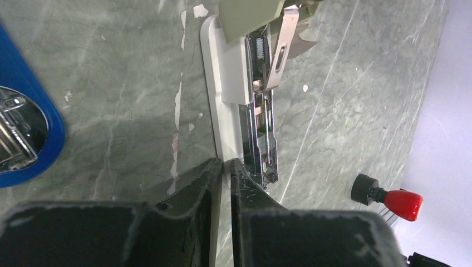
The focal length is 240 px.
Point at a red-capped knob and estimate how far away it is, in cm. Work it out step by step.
Pixel: (403, 201)
Opposite edges: (398, 215), (407, 191)
Apparent size = sqrt((407 - 398)^2 + (215 - 191)^2) = 26 px
Actual size: about 3.2 cm
Depth = focal length * actual size / apparent size = 240 * 3.2 / 26 = 29.5 cm
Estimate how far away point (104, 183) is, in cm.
10.9
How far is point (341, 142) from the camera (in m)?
0.28
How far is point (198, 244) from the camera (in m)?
0.06
